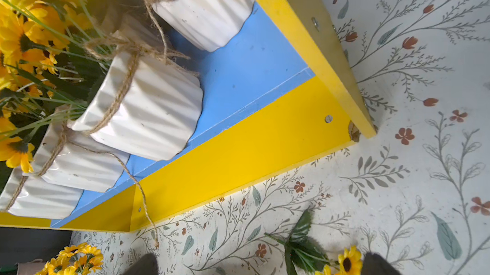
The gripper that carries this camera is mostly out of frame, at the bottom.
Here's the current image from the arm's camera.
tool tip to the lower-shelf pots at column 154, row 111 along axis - 11.3 centimetres
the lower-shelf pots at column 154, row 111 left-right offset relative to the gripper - left 9.0 centimetres
